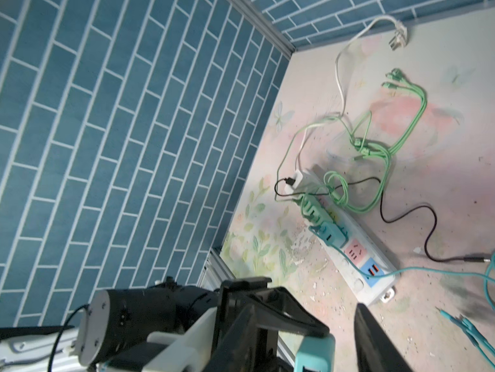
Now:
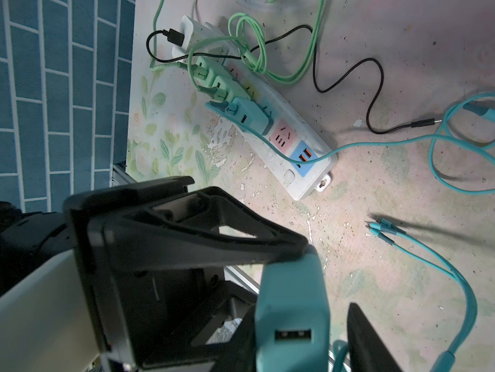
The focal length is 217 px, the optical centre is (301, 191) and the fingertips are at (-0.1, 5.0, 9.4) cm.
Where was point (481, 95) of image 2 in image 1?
out of view
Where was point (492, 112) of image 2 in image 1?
out of view
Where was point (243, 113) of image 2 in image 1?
[329, 233]
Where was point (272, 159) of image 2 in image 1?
[344, 268]
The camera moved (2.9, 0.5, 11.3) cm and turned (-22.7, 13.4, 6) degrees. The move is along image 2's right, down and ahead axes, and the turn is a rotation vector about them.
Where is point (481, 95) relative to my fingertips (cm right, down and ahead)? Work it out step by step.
Match in image 1: out of view, so can't triangulate
Estimated depth ≈ 21.1 cm
Right of the camera ≈ 17.5 cm
Down from the camera ≈ -8.8 cm
From the fingertips = (right, down, depth) - fingertips = (17.5, -8.8, 21.1) - (-0.1, 5.0, 9.4) = (17.6, -13.8, 11.7) cm
Between the fingers? no
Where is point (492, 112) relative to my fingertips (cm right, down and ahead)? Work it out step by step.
Match in image 1: out of view, so can't triangulate
Estimated depth ≈ 20.5 cm
Right of the camera ≈ 18.1 cm
Down from the camera ≈ -7.0 cm
From the fingertips = (right, down, depth) - fingertips = (18.1, -7.0, 20.5) - (-0.1, 5.0, 9.4) = (18.2, -12.0, 11.1) cm
Between the fingers? no
